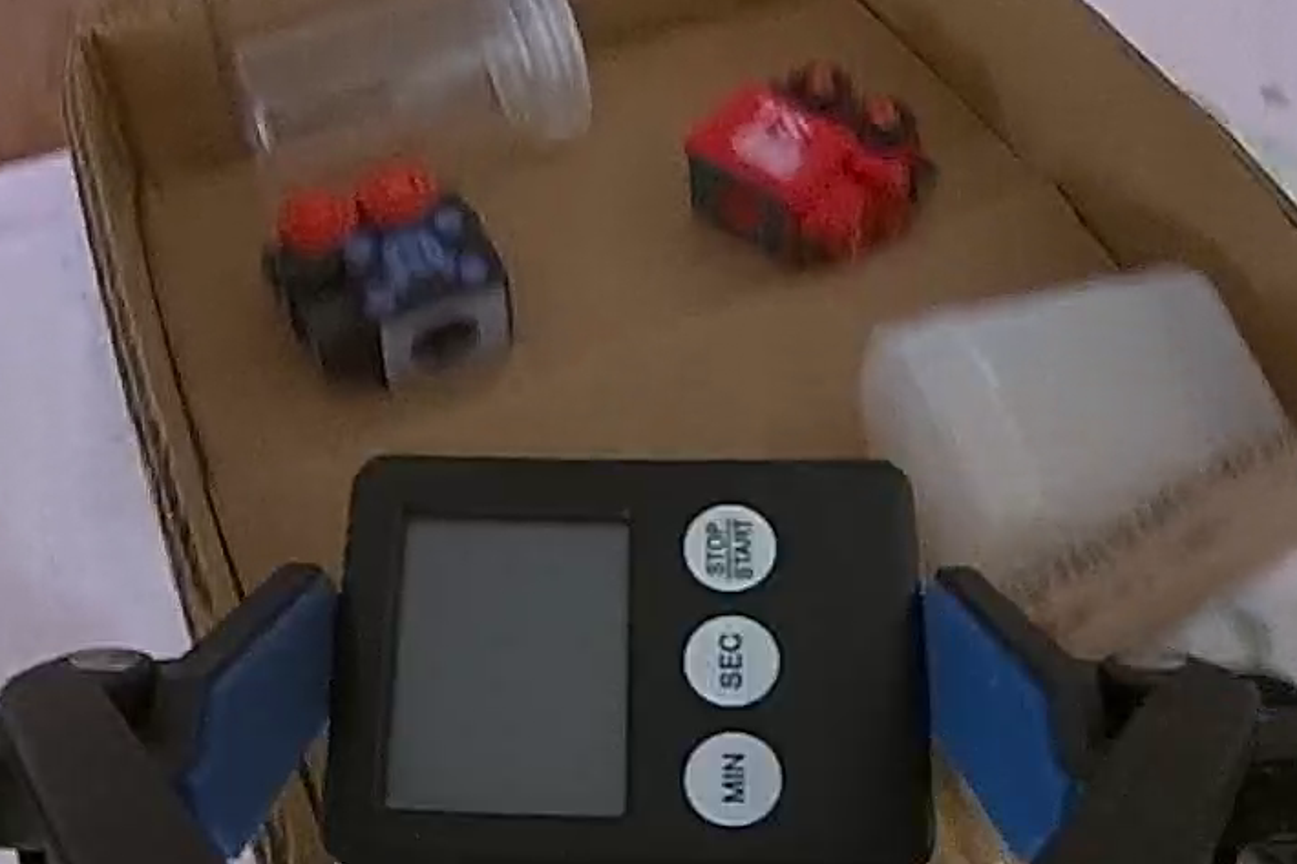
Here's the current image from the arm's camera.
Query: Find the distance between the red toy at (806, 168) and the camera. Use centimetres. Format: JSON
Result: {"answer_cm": 33.9}
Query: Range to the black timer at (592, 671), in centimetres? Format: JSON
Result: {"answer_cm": 13.3}
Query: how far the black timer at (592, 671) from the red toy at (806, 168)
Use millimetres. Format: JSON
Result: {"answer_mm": 222}
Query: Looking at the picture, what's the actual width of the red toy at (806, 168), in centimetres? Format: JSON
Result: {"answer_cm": 6.1}
